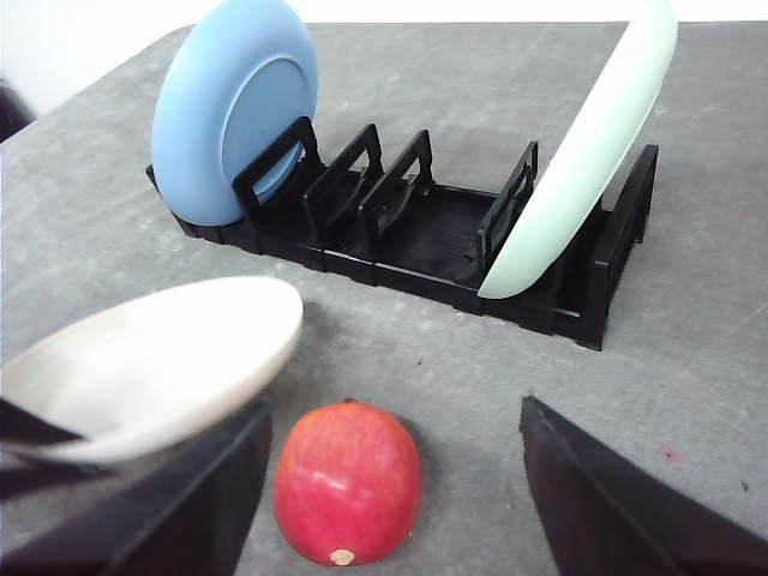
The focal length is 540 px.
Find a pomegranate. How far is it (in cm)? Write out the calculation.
Position in the image: (349, 483)
Edge pixels: (274, 483), (421, 483)
Apparent span = 421 - 274 = 147 px
Real span: about 7.4 cm
Distance = focal length * real span / apparent span = 540 * 7.4 / 147 = 27.2 cm
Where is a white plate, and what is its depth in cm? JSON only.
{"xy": [144, 359], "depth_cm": 38.4}
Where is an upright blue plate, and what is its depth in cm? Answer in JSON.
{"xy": [235, 107], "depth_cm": 40.3}
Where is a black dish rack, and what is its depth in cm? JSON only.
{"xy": [420, 228], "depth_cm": 45.9}
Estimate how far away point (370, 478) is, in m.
0.26
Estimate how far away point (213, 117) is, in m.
0.39
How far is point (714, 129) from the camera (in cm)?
47.5
